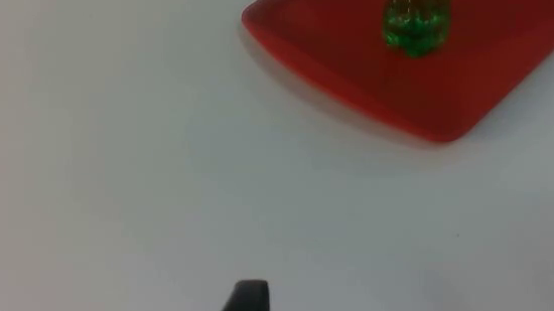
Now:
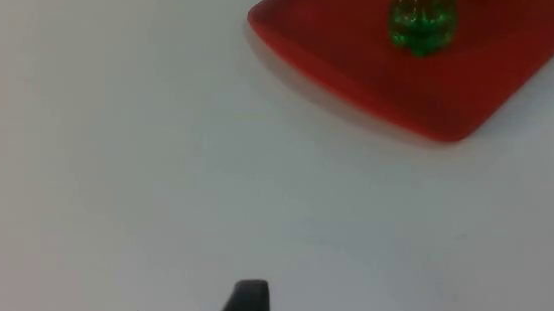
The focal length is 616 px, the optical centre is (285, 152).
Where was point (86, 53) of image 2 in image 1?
[80, 54]
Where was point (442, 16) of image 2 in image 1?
[436, 17]
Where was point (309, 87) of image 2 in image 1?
[304, 87]
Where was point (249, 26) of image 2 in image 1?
[243, 27]
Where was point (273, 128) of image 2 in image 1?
[268, 129]
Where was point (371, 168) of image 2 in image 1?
[365, 169]
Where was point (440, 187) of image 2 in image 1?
[434, 187]
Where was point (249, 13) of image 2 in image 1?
[243, 14]
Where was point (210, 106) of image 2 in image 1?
[204, 107]
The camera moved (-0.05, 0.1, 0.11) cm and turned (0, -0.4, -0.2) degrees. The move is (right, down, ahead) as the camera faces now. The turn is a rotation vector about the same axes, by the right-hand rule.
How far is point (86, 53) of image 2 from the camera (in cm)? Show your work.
In image 1: (80, 54)
Lens distortion: small
Corrected for the turn = (80, 54) rotated by (0, 0.4, 0.2) degrees = (85, 54)
Shift in x = 85 − 86 = -1 px, too small to triangulate
Depth by eye ≈ 61.3 cm
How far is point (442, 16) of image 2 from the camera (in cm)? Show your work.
In image 1: (436, 17)
Lens distortion: small
Corrected for the turn = (436, 17) rotated by (0, 0.4, 0.2) degrees = (441, 17)
Shift in x = 441 − 442 = -1 px, too small to triangulate
Depth by eye ≈ 55.3 cm
